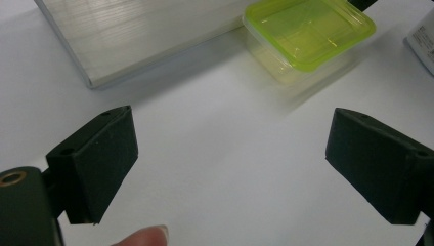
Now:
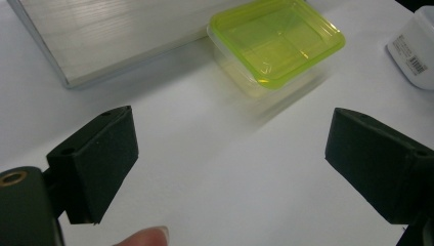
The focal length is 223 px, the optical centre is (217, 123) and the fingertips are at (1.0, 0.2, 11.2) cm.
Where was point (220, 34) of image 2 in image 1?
[255, 23]
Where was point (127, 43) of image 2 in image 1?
[145, 44]
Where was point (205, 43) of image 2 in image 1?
[238, 33]
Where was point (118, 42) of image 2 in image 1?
[136, 43]
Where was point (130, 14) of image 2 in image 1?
[147, 17]
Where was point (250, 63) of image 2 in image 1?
[284, 49]
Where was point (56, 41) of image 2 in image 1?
[79, 45]
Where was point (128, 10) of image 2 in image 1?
[145, 13]
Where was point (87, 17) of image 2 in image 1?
[107, 21]
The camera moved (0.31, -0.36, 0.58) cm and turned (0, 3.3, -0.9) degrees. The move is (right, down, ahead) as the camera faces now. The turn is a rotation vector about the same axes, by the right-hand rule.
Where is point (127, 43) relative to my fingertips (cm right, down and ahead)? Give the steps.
Same point in image 1: (145, 44)
Lens distortion: small
Without the rotation = (145, 44) rotated by (0, -3.3, 0.9) degrees = (132, 41)
Parallax in x = 132 − 127 = 5 px, too small to triangulate
Depth by eye ≈ 25.3 cm
Right of the camera = (x − centre x) × depth / focal length = (127 − 217) × 25.3 / 223 = -10.2 cm
Down from the camera = (y − centre y) × depth / focal length = (43 − 123) × 25.3 / 223 = -9.1 cm
Offset = (right, down, depth) − fingertips = (-10.2, -9.1, 25.3) − (1.0, 0.2, 11.2) = (-11.2, -9.3, 14.1) cm
Between the fingers? no
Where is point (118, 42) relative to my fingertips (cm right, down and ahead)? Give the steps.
Same point in image 1: (136, 43)
Lens distortion: small
Without the rotation = (136, 43) rotated by (0, -3.3, 0.9) degrees = (122, 40)
Parallax in x = 122 − 118 = 4 px, too small to triangulate
Depth by eye ≈ 25.2 cm
Right of the camera = (x − centre x) × depth / focal length = (118 − 217) × 25.2 / 223 = -11.2 cm
Down from the camera = (y − centre y) × depth / focal length = (42 − 123) × 25.2 / 223 = -9.2 cm
Offset = (right, down, depth) − fingertips = (-11.2, -9.2, 25.2) − (1.0, 0.2, 11.2) = (-12.2, -9.4, 14.0) cm
Between the fingers? no
